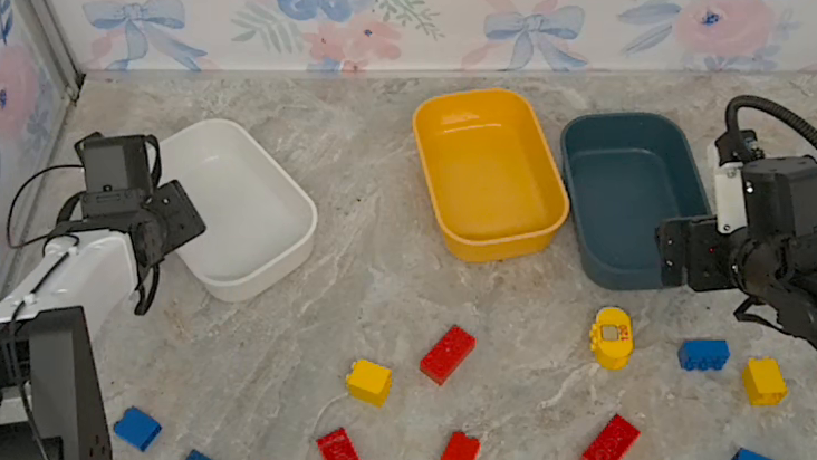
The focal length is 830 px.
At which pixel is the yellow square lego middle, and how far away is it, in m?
(367, 381), 0.909 m
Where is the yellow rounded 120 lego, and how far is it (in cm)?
(613, 326), 94.6 cm
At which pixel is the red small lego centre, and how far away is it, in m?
(461, 450), 0.881 m
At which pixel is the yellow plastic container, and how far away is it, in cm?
(494, 185), 109.2 cm
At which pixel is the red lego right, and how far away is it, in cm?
(617, 432), 88.0 cm
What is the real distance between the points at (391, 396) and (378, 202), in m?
0.267
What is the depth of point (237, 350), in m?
0.958
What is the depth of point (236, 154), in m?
1.097
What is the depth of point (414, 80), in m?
1.228
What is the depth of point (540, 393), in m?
0.927
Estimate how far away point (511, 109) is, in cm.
111.8
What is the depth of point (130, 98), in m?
1.211
